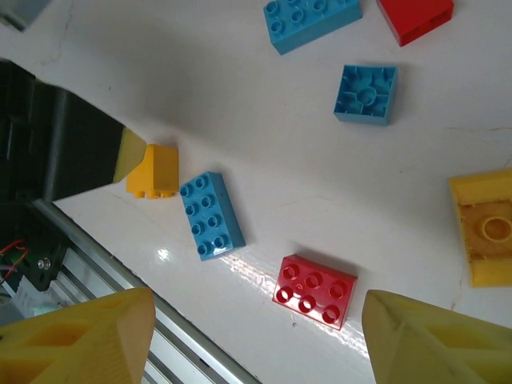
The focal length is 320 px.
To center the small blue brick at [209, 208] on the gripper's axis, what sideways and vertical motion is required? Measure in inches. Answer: 1.5 inches to the left, 1.9 inches down.
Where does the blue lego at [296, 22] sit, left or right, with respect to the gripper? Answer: Right.
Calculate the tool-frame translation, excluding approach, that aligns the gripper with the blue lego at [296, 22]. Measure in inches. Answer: 1.0 inches to the right, 3.2 inches up.
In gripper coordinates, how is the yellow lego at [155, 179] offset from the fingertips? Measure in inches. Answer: 3.3 inches to the left, 1.3 inches down, 6.4 inches forward.
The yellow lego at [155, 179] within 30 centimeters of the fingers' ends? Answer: Yes.
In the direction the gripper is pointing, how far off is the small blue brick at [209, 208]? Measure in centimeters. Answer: 14.1 centimeters.
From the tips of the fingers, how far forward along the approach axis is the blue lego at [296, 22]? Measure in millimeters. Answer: 175 millimeters.
